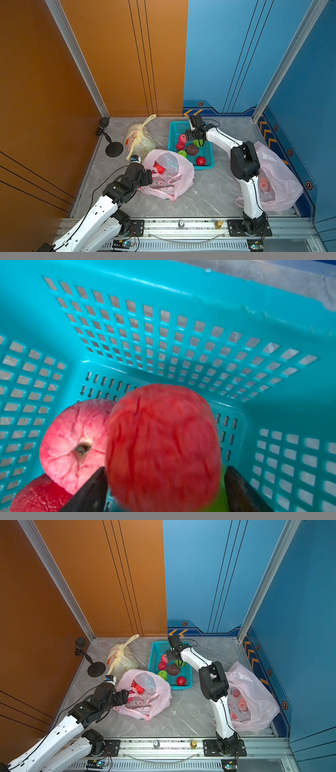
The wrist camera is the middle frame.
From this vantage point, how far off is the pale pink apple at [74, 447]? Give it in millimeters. The pale pink apple at [74, 447] is at a depth of 109 millimeters.
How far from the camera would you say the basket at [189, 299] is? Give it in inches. The basket at [189, 299] is at a depth of 3.2 inches.
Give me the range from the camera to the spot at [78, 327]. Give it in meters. Seen from the camera, the spot at [78, 327] lies at a depth of 0.144 meters.
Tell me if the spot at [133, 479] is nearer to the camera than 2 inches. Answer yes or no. no
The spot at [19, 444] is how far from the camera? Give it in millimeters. The spot at [19, 444] is at a depth of 161 millimeters.
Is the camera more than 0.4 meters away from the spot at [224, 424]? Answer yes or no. no
